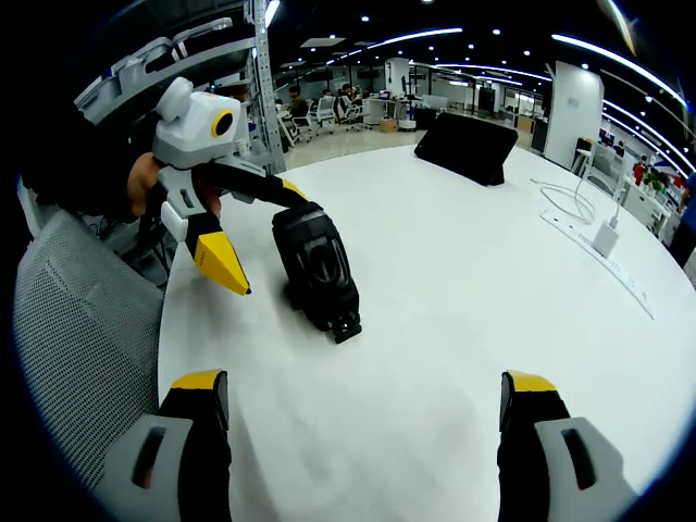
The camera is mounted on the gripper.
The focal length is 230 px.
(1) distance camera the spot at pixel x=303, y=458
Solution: Maybe 11.2 centimetres.
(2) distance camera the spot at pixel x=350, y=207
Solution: Maybe 34.0 centimetres.
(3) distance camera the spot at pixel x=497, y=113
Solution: Maybe 409.7 centimetres.
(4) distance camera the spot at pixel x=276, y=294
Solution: Maybe 22.4 centimetres.
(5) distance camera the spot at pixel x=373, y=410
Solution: Maybe 13.8 centimetres.
